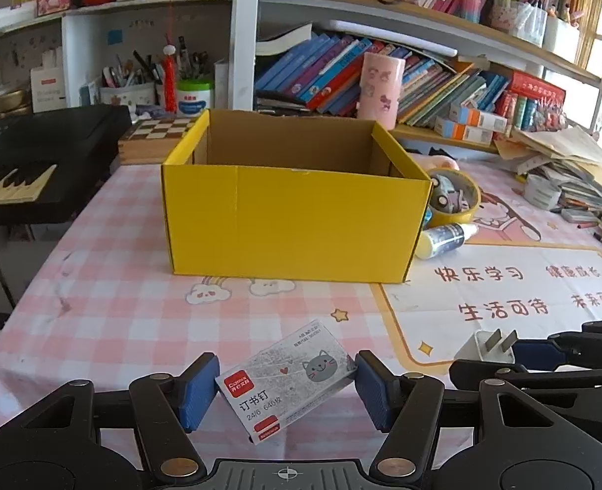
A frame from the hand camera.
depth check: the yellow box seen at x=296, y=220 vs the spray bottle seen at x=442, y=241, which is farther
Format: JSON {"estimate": "spray bottle"}
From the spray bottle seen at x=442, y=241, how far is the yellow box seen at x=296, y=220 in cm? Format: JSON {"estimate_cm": 19.0}
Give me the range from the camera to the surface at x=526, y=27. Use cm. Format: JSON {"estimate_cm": 61.6}
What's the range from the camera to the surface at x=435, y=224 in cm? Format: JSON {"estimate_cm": 46.4}
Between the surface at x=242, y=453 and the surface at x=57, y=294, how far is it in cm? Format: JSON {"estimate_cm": 23.5}
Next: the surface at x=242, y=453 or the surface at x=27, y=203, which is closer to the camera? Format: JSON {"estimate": "surface at x=242, y=453"}
